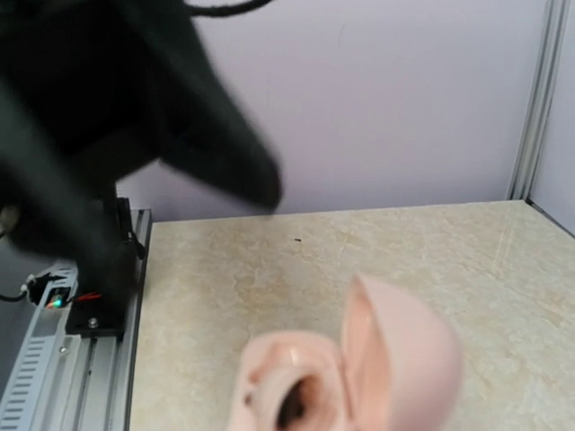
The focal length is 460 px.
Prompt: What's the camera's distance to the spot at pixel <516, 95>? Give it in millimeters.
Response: 814 mm

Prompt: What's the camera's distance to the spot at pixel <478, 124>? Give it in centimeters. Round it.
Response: 83 cm

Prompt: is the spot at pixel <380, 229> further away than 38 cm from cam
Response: Yes

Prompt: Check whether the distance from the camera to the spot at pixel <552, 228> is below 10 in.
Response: No

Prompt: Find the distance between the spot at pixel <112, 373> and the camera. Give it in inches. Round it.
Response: 17 in

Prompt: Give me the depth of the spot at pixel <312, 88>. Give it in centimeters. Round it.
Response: 74 cm

